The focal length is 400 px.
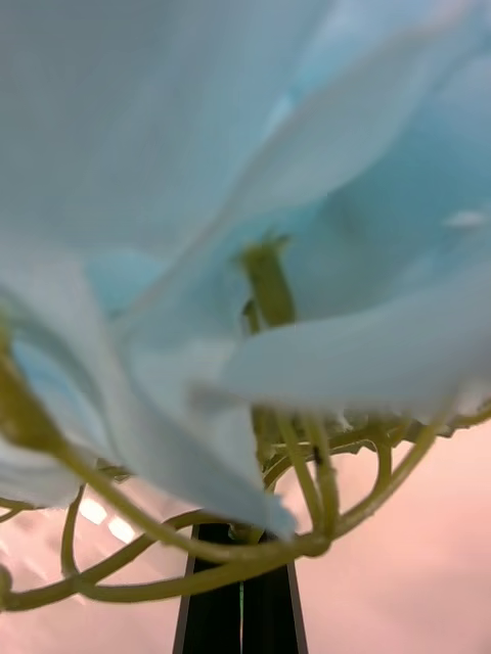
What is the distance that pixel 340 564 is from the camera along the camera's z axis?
0.27 m

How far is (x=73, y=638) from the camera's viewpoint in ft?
0.89

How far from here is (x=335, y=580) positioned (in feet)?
0.88

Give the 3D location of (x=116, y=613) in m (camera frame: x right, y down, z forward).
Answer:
(-0.087, 0.197, 0.272)

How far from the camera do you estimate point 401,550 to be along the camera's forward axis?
267mm

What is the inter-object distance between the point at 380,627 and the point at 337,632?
2.9 centimetres

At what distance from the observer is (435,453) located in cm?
26.9

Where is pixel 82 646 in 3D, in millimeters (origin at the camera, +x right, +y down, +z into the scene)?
(-110, 219, 272)

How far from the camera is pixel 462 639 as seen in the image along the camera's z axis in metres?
0.26

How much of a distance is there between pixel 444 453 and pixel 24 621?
0.31 meters

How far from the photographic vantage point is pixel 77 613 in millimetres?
273

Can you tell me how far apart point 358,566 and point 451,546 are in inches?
2.51

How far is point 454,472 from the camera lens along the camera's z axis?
0.878ft

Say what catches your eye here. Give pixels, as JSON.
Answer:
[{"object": "pale blue flower", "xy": [225, 204]}]

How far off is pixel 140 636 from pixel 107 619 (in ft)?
0.08
